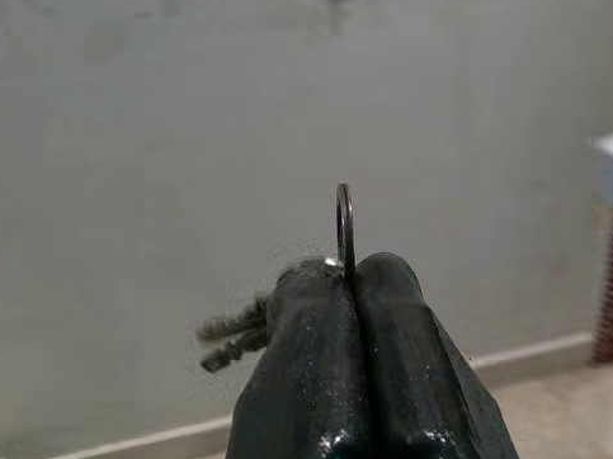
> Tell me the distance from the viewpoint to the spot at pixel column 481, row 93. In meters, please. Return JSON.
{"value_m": 0.860}
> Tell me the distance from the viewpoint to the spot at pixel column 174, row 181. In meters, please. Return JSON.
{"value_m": 0.851}
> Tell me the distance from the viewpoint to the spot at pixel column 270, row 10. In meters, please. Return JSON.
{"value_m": 0.791}
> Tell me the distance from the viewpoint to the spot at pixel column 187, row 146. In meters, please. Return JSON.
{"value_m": 0.835}
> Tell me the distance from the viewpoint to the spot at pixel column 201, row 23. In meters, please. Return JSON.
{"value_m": 0.791}
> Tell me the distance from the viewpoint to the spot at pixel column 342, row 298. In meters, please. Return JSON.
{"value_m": 0.079}
